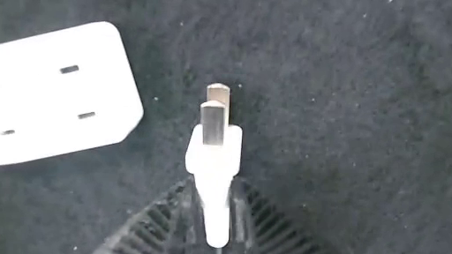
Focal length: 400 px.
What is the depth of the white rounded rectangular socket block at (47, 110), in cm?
10.0
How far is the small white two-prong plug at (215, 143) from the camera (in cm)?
12.2
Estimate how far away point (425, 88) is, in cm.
12.2
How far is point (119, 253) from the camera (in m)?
0.093
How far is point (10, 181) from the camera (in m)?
0.128
